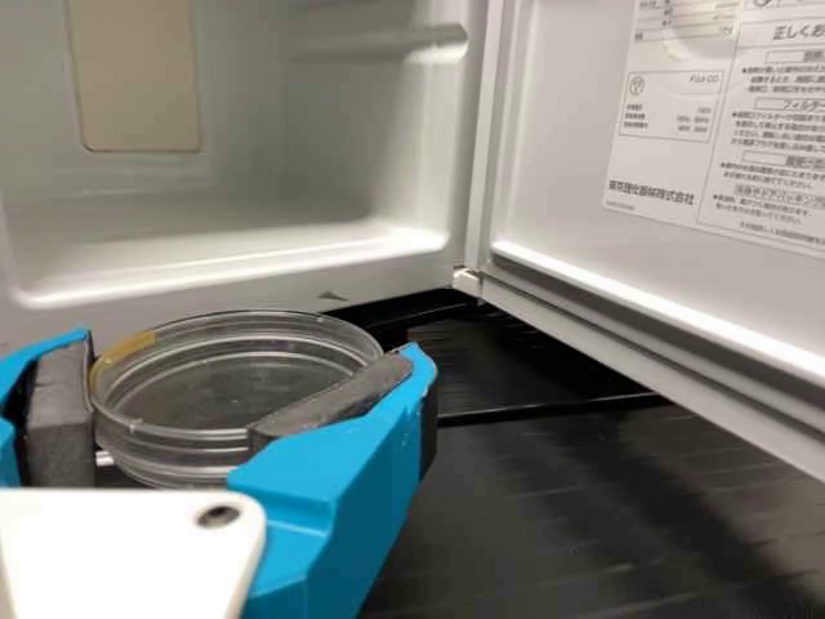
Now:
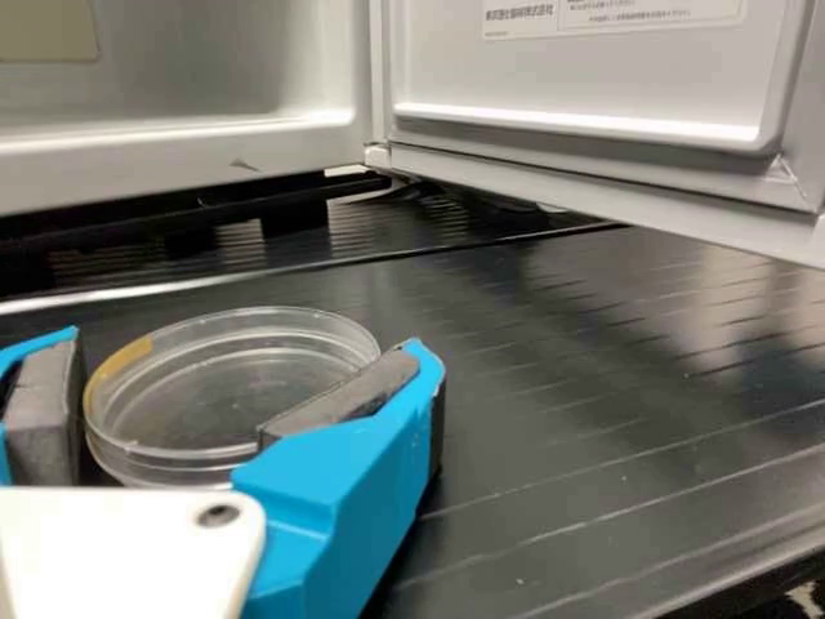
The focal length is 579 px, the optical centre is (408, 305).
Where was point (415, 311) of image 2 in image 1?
[512, 525]
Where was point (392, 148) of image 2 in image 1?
[484, 280]
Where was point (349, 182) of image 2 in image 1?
[433, 308]
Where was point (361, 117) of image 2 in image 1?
[454, 242]
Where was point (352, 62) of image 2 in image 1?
[451, 190]
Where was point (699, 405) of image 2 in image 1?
out of view
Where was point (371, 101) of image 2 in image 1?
[467, 226]
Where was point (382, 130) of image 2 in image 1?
[475, 259]
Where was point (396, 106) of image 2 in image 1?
[494, 244]
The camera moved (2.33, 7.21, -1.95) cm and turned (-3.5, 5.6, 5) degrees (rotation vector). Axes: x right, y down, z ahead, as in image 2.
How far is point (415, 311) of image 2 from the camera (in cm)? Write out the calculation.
Same point in image 1: (512, 525)
Lens distortion: small
Corrected for the turn = (512, 525) rotated by (3.5, -5.6, -5) degrees = (469, 476)
Disparity in y = 476 - 311 = 165 px
Pixels from centre = 476 - 305 = 171 px
Depth = (focal length · move down - pixels from centre · move ahead) / disparity = (579 · 7.21 - 171 · (-1.95)) / 165 = (4174.59 - (-333.45)) / 165 = 4508.04 / 165 = 27.3 cm
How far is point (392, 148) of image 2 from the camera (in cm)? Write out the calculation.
Same point in image 1: (484, 280)
Lens distortion: small
Corrected for the turn = (484, 280) rotated by (3.5, -5.6, -5) degrees = (423, 241)
Disparity in y = 241 - 148 = 93 px
Pixels from centre = 241 - 305 = -64 px
Depth = (focal length · move down - pixels from centre · move ahead) / disparity = (579 · 7.21 - (-64) · (-1.95)) / 93 = (4174.59 - 124.8) / 93 = 4049.79 / 93 = 43.5 cm
